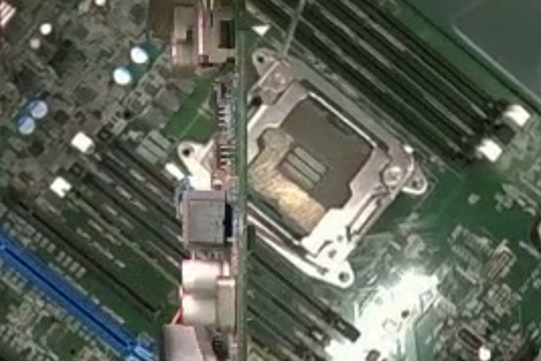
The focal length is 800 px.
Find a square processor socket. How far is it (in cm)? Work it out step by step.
Position in the image: (331, 167)
Edges: (257, 228), (354, 103)
Apparent span = √((354 - 257)² + (228 - 103)²) = 158 px
True span ≈ 7.4 cm
Depth = focal length · true span / apparent span = 800 · 7.4 / 158 = 37.5 cm
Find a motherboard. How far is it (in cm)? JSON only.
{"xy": [434, 224], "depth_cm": 37.3}
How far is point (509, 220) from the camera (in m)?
0.374
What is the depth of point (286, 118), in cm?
37.1
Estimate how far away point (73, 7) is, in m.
0.371
